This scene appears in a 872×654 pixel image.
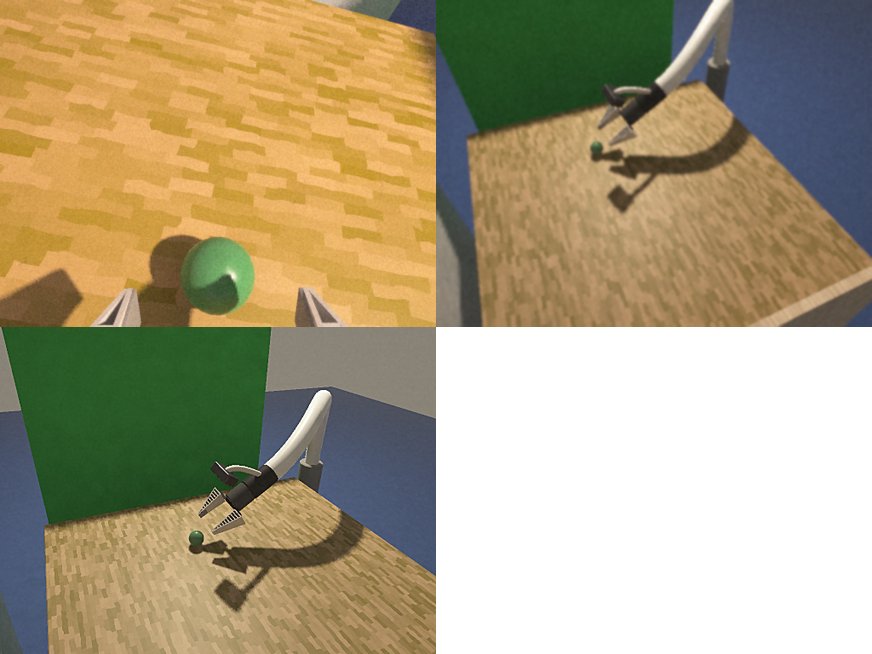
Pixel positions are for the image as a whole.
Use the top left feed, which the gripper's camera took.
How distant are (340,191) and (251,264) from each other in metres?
0.112

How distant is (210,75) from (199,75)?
10mm

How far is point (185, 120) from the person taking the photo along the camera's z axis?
25.5 centimetres

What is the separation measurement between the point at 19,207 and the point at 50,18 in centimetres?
18.6

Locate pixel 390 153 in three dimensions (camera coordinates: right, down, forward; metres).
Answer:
(0.149, -0.009, 0.278)

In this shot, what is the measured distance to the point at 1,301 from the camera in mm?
165

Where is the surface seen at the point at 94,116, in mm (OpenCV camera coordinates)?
(-92, -35, 240)

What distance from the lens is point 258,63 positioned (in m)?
0.311

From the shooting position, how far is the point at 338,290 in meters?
0.202

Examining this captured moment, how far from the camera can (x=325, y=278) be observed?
205 millimetres

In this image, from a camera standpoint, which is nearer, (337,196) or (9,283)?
(9,283)

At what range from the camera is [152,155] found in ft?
0.756

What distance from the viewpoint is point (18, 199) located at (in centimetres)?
19.5

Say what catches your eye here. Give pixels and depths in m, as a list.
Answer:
- ball [217, 275]: 0.154 m

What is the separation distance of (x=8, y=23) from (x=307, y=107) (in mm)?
269

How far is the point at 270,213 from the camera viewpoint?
0.223 meters
